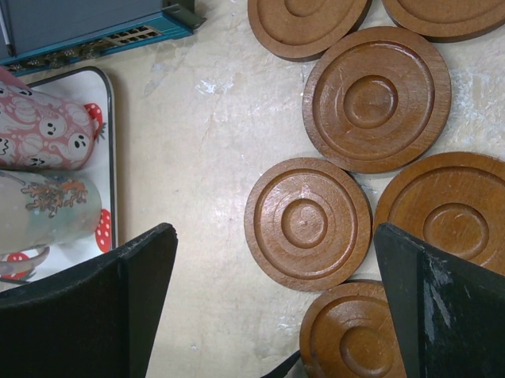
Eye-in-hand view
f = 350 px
The coaster at <378, 90>, compared to the cream painted mug at <6, 211>, appears on the right side in the image.
The answer for where the cream painted mug at <6, 211> is vertically in the image relative to the coaster at <378, 90> is down.
